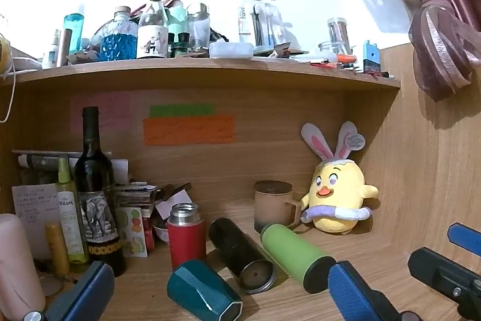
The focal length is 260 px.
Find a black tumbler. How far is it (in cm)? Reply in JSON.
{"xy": [243, 258], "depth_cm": 38.9}
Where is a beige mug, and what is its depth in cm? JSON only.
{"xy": [274, 201], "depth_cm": 56.7}
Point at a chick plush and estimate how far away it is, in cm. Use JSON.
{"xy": [332, 201], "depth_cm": 54.8}
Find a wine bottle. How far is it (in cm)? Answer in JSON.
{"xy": [94, 177], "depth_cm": 37.6}
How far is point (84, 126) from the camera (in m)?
0.369
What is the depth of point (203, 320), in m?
0.304
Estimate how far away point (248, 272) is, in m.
0.380
